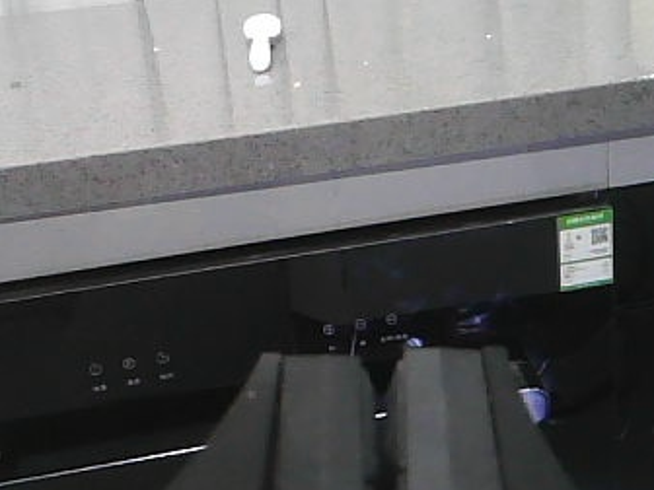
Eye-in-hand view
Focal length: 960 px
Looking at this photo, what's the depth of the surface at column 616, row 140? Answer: 0.725 meters
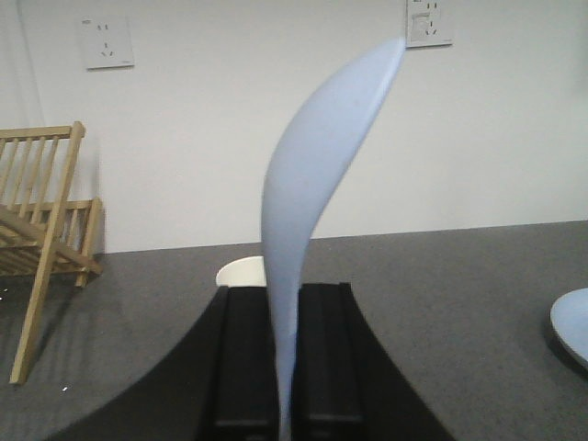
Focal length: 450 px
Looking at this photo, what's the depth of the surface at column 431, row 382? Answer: 0.523 meters
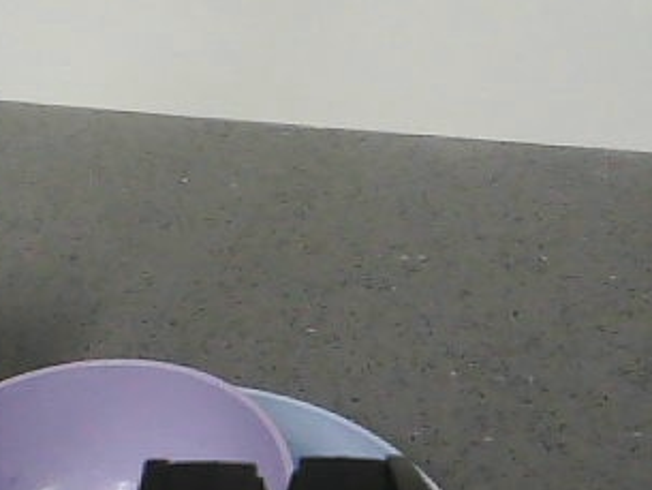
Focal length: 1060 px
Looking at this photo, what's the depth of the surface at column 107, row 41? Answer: 0.685 meters
